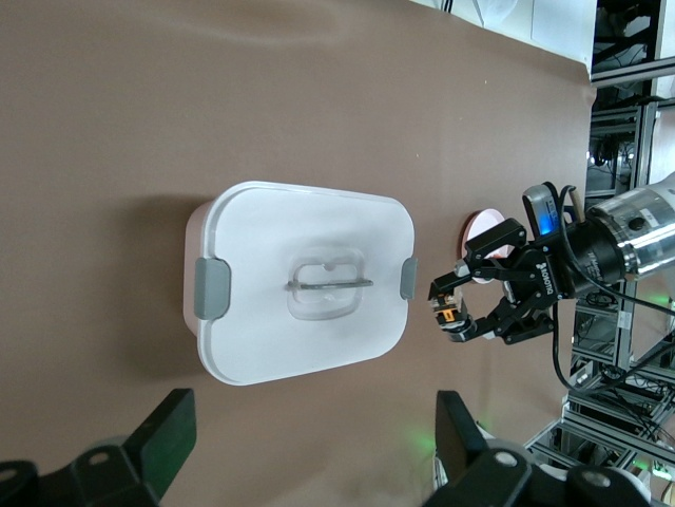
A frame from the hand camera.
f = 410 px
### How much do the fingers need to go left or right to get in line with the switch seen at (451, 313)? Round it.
right by 14 centimeters

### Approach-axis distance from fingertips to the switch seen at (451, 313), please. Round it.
about 32 centimeters

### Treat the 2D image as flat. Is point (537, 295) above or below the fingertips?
above

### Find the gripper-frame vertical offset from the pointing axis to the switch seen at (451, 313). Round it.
down by 3 centimeters

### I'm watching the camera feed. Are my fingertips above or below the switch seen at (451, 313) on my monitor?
below

